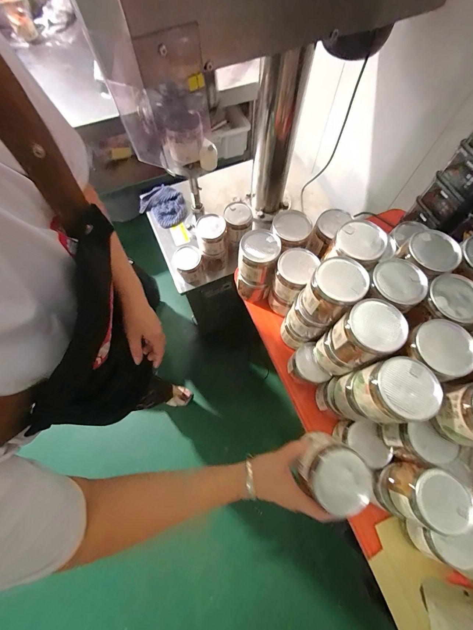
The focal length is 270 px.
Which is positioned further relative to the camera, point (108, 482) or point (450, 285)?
point (450, 285)

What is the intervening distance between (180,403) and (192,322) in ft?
1.341

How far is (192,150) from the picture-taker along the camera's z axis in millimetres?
634

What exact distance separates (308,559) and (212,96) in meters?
1.755

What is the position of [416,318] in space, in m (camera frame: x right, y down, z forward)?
(0.300, 0.005, 0.450)

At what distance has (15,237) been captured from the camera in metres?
0.223

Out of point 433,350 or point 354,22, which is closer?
point 433,350

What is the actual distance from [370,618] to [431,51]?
5.953 feet

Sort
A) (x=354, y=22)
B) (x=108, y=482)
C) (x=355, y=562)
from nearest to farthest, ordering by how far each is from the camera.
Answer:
(x=108, y=482)
(x=354, y=22)
(x=355, y=562)

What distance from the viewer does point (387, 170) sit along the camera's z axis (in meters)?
0.834

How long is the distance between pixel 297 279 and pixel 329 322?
10.1 centimetres

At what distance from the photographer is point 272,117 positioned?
71.4cm

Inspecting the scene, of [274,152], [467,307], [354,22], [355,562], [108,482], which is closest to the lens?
[108,482]

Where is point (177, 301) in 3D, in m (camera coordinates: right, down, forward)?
(-0.316, -0.070, 1.437)

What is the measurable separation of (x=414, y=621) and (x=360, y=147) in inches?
43.96

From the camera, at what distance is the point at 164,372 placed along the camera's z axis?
4.265ft

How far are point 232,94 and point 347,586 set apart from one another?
209.2 centimetres

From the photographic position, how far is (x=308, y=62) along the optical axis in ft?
1.820

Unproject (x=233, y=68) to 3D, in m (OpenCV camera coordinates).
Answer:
(-0.014, -1.002, 1.098)

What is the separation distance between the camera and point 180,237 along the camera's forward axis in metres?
0.909

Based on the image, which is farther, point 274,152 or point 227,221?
point 274,152

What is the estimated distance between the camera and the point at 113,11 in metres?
0.342

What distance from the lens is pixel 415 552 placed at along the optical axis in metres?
0.491
